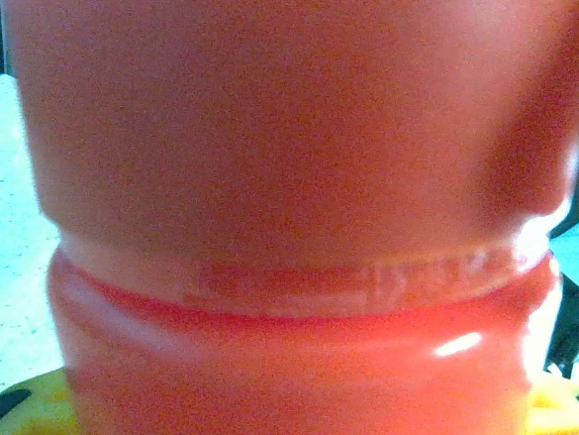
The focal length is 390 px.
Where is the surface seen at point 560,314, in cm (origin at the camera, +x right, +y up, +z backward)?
(24.7, -8.8, -34.5)

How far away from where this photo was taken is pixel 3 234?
35.9 centimetres

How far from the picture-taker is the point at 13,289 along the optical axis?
1.044ft

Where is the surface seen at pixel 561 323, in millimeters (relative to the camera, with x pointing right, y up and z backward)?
(247, -96, -344)

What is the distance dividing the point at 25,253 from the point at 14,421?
0.358 m

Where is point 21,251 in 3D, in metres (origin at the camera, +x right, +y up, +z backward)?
(-0.245, -0.031, -0.351)

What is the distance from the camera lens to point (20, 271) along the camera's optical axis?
1.098ft

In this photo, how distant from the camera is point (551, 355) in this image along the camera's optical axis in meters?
0.360

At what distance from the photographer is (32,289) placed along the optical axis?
1.063 ft

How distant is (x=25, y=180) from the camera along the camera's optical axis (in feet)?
1.408

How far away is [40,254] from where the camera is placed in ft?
1.168

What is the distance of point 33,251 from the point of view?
35.6 centimetres

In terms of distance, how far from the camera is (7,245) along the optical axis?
1.155 feet
